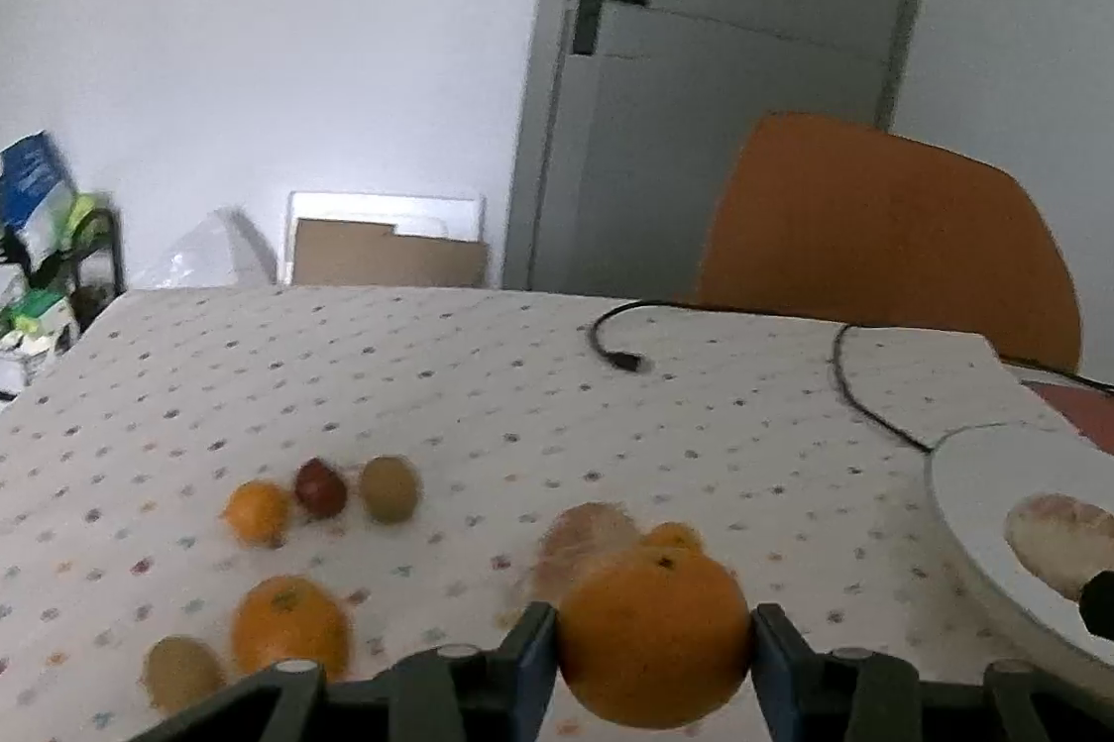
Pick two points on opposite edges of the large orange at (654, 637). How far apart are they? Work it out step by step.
Physical size ≈ 3.7 cm
Edges: (654, 547), (654, 728)
Apparent size = 728 - 547 = 181 px
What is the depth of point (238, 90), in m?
1.361
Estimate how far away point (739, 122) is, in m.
1.646
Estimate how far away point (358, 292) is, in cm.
49.0
